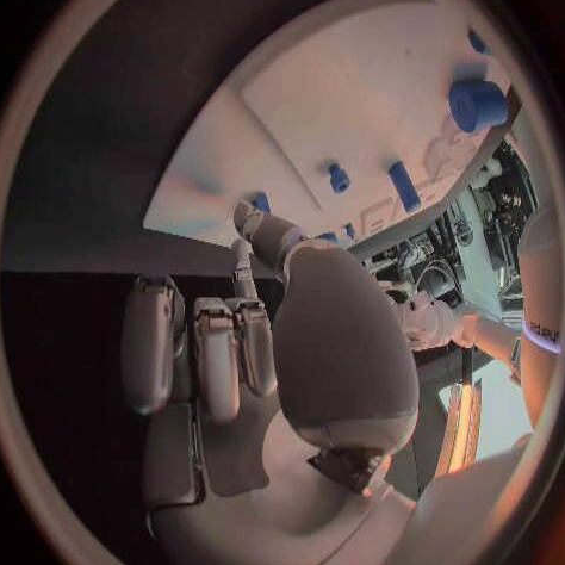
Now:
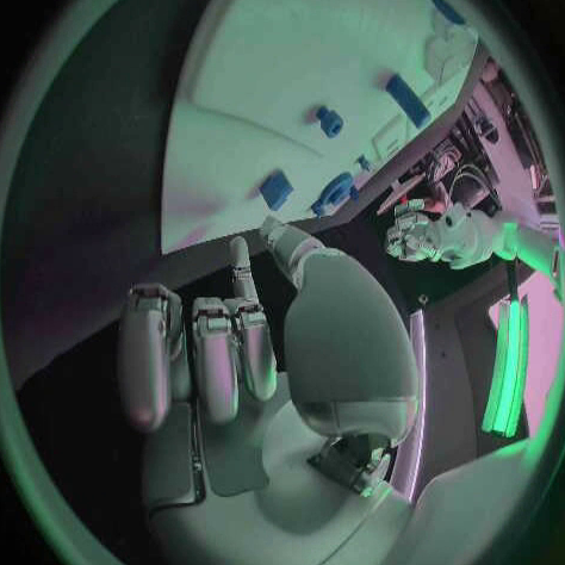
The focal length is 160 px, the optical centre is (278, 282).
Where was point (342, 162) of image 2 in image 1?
[333, 223]
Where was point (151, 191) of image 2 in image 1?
[161, 155]
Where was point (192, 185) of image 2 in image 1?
[200, 173]
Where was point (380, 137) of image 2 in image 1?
[369, 213]
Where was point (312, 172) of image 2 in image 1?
[305, 220]
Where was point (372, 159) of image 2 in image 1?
[357, 229]
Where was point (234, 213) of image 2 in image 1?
[224, 224]
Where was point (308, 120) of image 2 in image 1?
[320, 171]
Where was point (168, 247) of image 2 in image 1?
[150, 223]
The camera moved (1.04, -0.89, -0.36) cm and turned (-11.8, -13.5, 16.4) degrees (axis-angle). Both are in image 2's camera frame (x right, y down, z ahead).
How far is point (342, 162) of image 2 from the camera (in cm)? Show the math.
Match in image 1: (333, 223)
Lens distortion: too large to triangulate
Depth ≈ 18.3 cm
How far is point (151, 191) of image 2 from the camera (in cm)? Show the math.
Match in image 1: (161, 155)
Lens distortion: too large to triangulate
Depth ≈ 7.7 cm
